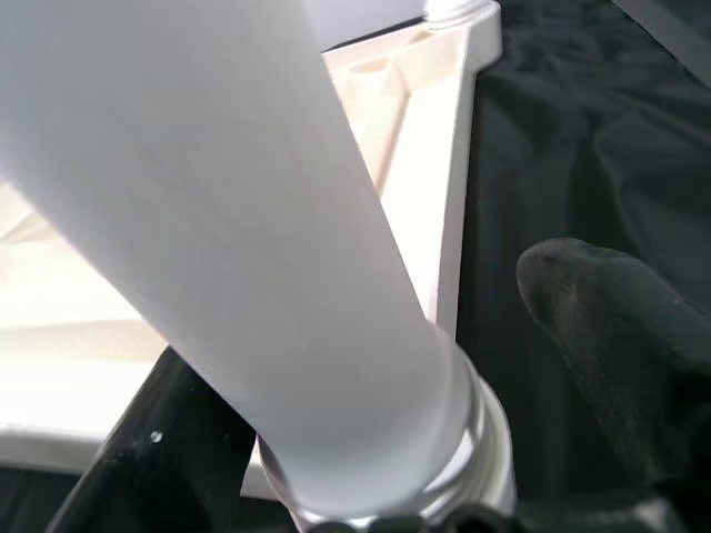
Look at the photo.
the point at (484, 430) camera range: 74 mm.
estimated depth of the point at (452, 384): 71 mm.
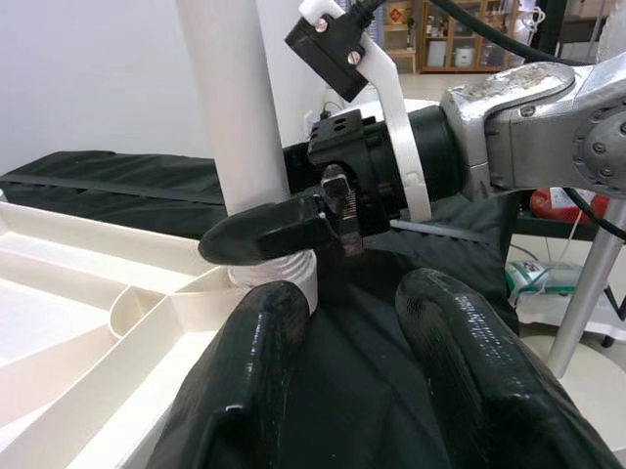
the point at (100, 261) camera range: 288 mm.
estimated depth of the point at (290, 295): 91 mm.
